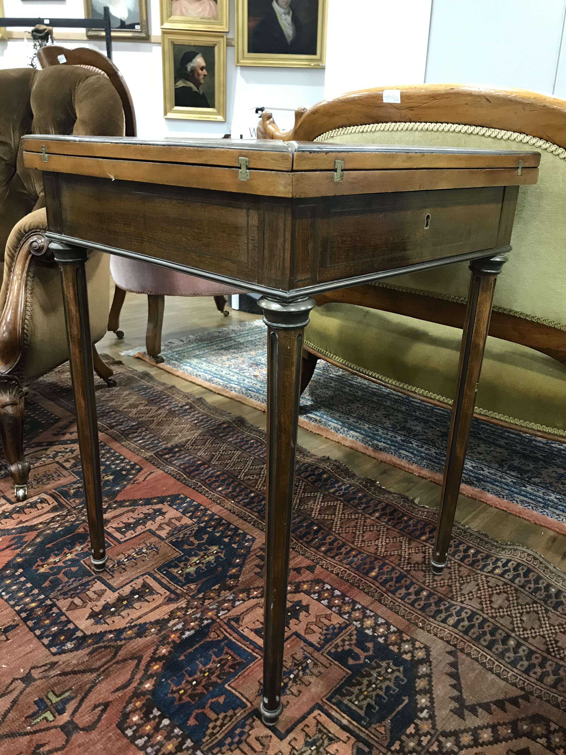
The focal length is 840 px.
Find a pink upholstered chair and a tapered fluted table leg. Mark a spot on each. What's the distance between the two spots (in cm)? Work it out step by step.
Pink upholstered chair: at (158, 294), depth ≈ 319.1 cm
Tapered fluted table leg: at (279, 482), depth ≈ 125.8 cm
Offset in the image plane ≈ 66.9 cm
Depth offset = 319.1 - 125.8 = 193.3 cm
Total distance = sqrt(offset in the image plane^2 + depth offset^2) = sqrt(66.9^2 + 193.3^2) = 204.5 cm
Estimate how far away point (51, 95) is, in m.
2.515
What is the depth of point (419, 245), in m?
1.323
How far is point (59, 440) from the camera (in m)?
2.450
